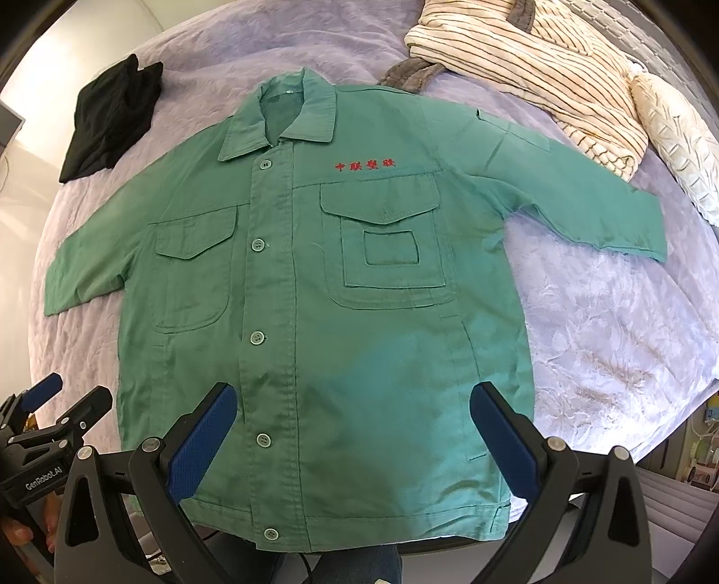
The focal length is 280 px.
distance from camera to the point at (x=338, y=409): 24.7 cm.
the point at (x=306, y=175) range from camera: 30.0 cm.
distance from camera to the point at (x=197, y=276): 29.4 cm.
depth of the point at (x=184, y=453): 6.6 cm.
estimated depth of the point at (x=459, y=334): 25.3 cm.
